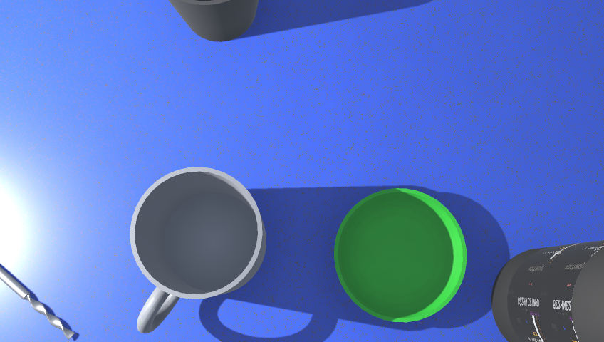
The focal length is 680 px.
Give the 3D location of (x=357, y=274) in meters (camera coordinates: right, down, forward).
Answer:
(0.044, 0.082, 0.542)

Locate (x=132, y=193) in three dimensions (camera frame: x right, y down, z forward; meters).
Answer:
(-0.138, 0.018, 0.556)

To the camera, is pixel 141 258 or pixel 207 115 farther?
pixel 207 115

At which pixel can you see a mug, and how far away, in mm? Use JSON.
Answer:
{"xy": [194, 239], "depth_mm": 547}

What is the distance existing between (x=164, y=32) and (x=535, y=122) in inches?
12.65

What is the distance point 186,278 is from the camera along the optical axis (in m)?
0.542

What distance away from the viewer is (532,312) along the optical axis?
0.459 meters

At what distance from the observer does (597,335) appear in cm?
36.7

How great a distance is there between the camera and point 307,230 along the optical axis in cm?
55.5

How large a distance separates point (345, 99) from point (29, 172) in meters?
0.266

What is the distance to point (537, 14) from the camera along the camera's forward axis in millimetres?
590

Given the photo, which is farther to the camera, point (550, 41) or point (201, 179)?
point (550, 41)

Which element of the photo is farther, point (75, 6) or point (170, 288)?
point (75, 6)

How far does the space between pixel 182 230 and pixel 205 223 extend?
0.019 m

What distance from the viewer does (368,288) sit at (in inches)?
21.29

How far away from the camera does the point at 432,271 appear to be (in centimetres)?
54.6

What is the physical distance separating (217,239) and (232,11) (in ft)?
0.588

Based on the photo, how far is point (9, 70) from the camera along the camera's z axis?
56.9 centimetres

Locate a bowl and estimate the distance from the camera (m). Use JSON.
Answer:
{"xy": [400, 255], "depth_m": 0.550}
